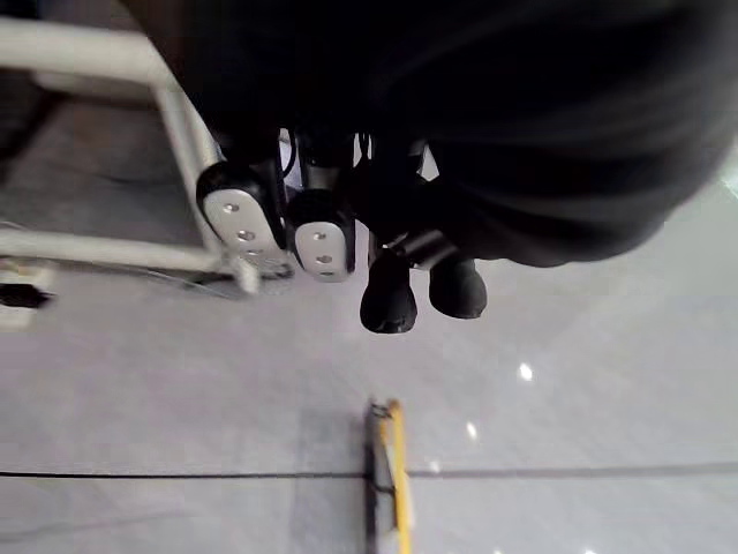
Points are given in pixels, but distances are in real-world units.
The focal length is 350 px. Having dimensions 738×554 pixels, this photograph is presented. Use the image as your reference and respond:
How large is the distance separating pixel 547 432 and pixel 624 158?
30.86 inches

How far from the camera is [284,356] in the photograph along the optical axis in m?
0.70

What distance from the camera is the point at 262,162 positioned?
9.6cm

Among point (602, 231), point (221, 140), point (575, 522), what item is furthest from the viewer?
point (575, 522)

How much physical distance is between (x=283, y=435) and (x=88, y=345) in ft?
1.32

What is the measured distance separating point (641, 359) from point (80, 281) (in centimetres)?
130.3

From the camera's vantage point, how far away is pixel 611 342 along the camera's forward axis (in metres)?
0.87

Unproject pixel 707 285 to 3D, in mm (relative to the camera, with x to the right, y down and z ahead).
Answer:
(1055, -14, 1098)

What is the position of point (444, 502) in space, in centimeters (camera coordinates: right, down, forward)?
(11.3, 37.3, 60.3)

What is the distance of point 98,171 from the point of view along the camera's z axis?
0.88 m

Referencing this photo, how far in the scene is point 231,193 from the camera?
9.7cm

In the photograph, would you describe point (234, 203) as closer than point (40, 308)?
Yes

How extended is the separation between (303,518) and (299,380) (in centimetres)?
23.1

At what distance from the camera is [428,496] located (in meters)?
0.60

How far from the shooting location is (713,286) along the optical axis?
1.10m

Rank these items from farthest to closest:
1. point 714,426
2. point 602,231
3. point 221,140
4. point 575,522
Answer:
point 714,426
point 575,522
point 221,140
point 602,231

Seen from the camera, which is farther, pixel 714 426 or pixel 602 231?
pixel 714 426

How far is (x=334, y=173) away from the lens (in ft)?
0.30

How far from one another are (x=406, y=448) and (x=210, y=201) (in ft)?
2.10

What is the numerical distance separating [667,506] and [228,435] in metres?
0.84

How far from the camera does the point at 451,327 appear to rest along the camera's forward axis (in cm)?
80.9

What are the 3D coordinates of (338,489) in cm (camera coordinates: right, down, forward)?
(-7.1, 34.2, 58.7)

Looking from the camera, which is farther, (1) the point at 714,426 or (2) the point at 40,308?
(1) the point at 714,426
